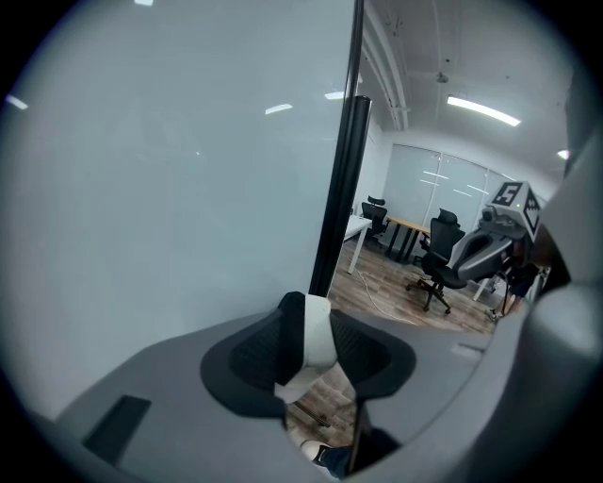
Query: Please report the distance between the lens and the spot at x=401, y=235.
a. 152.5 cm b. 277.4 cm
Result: b. 277.4 cm
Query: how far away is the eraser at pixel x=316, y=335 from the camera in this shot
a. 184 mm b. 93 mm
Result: b. 93 mm
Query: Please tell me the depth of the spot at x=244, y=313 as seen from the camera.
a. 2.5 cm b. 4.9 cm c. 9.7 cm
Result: c. 9.7 cm
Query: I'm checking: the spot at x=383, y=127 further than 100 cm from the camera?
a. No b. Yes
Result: b. Yes
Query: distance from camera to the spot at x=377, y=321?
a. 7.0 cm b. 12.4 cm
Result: a. 7.0 cm
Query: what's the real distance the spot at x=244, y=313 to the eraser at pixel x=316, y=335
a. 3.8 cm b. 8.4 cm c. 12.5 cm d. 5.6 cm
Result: d. 5.6 cm
